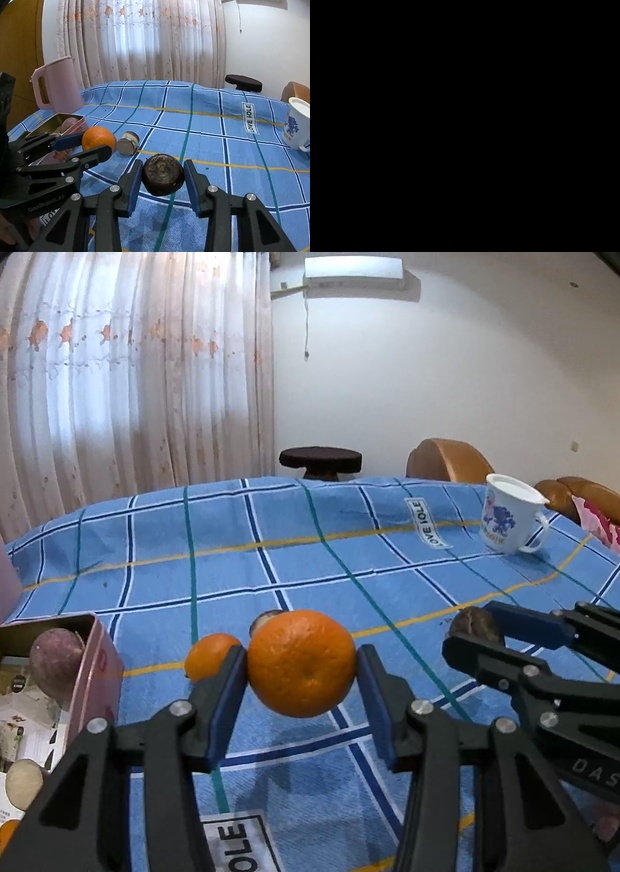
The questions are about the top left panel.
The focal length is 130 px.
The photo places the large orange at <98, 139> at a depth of 0.145 meters.
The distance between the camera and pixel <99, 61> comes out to 0.948 meters.
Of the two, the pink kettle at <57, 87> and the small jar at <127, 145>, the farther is the pink kettle.
